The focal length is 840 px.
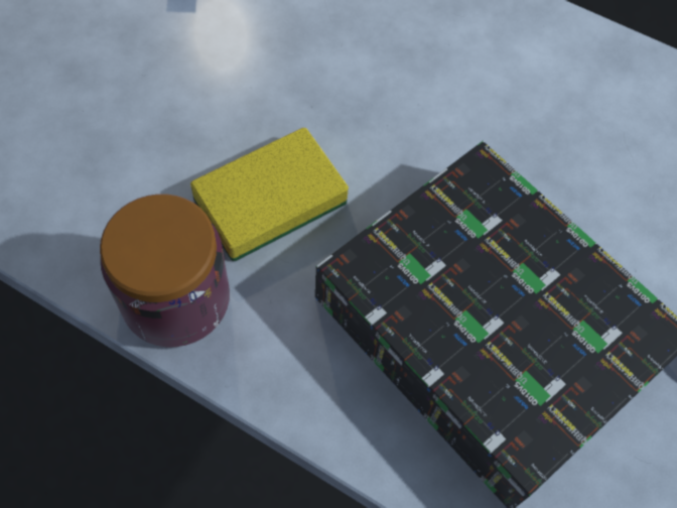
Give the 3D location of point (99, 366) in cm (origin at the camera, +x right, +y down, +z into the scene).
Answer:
(-42.9, 20.1, 149.1)

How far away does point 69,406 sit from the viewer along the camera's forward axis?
1456mm

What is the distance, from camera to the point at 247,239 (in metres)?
0.663

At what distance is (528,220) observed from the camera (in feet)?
2.107

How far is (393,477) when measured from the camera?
610mm

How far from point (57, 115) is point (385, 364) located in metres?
0.369

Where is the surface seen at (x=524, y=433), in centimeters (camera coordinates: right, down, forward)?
(12.5, 12.1, 56.8)

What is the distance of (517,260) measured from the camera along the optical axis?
62.6 centimetres

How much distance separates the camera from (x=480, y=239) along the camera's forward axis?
633mm

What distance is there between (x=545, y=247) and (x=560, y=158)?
139 millimetres

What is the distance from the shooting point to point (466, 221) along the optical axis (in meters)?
0.640

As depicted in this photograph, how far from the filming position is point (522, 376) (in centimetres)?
58.6

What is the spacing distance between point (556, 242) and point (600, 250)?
3.3 cm

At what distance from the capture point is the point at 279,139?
0.706 m

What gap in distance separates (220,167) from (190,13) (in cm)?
19.6

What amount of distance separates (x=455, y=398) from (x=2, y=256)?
0.381 m

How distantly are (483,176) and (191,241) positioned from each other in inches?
9.22

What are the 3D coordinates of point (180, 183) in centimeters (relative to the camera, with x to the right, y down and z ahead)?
(-13.5, -6.0, 71.4)
